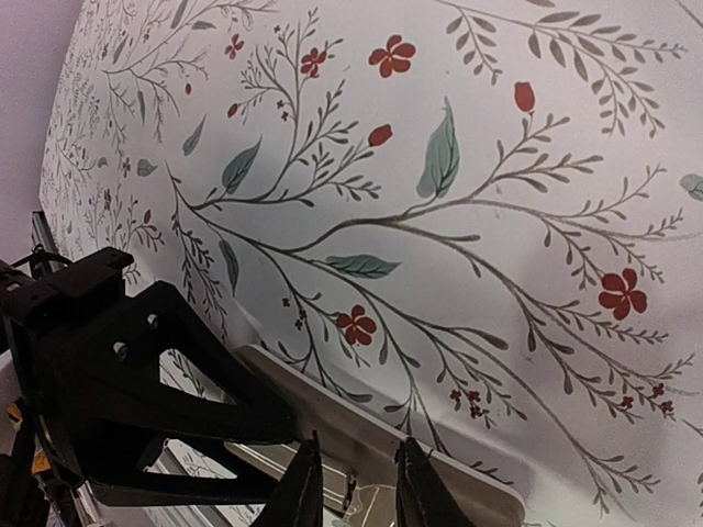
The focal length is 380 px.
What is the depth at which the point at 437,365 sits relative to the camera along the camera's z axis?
0.380 ft

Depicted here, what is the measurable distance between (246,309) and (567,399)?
133 mm

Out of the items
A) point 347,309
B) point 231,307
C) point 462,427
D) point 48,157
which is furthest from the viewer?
point 48,157

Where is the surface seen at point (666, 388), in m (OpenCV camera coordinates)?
(0.089, 0.036, 0.076)

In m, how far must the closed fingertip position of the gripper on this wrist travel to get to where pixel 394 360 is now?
0.038

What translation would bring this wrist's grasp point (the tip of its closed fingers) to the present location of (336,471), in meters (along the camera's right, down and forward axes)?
(-0.007, 0.018, 0.018)

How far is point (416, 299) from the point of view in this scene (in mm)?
119

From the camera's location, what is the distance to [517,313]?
3.98 inches

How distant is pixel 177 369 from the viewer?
0.678 ft

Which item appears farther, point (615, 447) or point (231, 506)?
point (231, 506)

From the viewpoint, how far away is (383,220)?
4.85 inches

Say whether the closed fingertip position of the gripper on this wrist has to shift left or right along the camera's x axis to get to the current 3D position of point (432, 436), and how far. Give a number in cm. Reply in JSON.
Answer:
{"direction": "right", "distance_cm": 2.6}

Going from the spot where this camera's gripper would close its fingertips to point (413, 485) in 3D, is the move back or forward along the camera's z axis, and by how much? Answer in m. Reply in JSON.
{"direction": "back", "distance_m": 0.025}

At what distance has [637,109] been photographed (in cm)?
7.7

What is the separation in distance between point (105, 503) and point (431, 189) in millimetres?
181

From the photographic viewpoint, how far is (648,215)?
0.257 feet

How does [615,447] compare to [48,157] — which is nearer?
[615,447]

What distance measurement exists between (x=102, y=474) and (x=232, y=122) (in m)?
0.166

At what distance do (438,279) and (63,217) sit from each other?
443 mm

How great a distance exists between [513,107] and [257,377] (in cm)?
12.8

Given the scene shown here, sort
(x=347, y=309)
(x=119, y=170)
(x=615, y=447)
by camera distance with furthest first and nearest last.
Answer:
(x=119, y=170), (x=347, y=309), (x=615, y=447)

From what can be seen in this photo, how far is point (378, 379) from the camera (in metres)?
0.129

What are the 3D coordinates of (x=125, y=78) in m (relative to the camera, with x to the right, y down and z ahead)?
(-0.181, -0.145, 0.237)

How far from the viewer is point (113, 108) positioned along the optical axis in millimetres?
249

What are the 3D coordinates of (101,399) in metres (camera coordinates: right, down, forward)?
(-0.079, 0.043, 0.094)

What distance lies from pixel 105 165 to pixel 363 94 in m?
0.248
